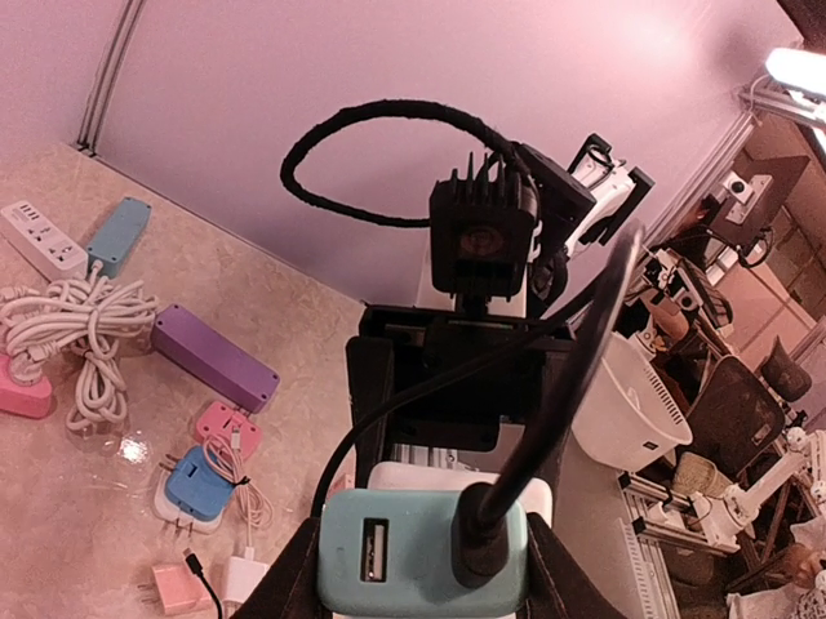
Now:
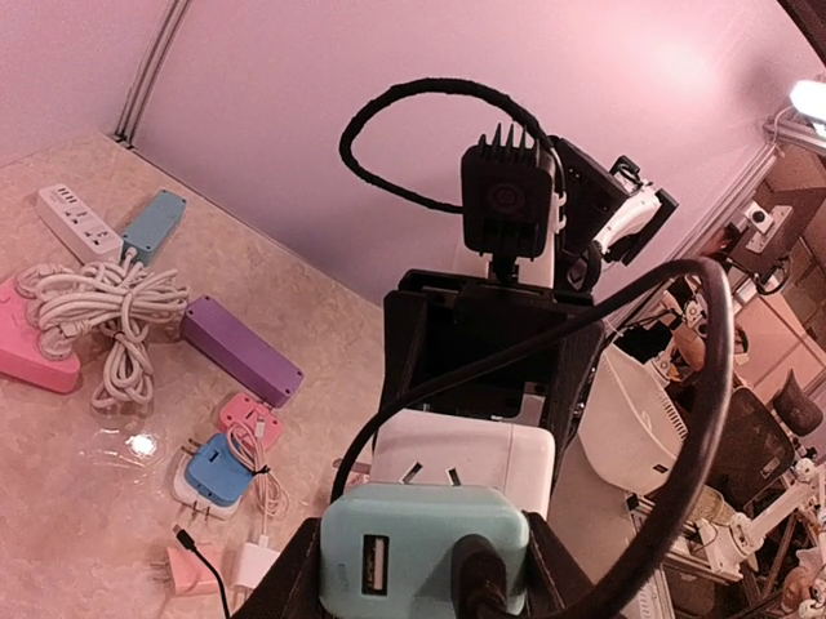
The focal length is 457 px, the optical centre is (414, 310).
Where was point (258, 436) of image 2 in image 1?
[235, 447]
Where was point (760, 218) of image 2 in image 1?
[740, 188]
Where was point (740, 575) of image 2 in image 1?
[737, 546]
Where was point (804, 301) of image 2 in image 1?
[786, 264]
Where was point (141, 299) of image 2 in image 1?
[107, 315]
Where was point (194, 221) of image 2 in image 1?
[161, 226]
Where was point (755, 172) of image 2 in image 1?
[733, 141]
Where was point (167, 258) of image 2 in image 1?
[134, 267]
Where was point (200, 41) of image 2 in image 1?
[157, 42]
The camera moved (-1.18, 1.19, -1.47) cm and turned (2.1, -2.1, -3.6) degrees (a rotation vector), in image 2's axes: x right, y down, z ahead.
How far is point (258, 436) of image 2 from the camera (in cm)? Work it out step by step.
In image 1: (235, 447)
Lens distortion: too large to triangulate
Depth by eye: about 44.9 cm
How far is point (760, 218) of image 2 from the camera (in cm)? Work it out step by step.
In image 1: (740, 188)
Lens distortion: too large to triangulate
Depth by eye: about 68.2 cm
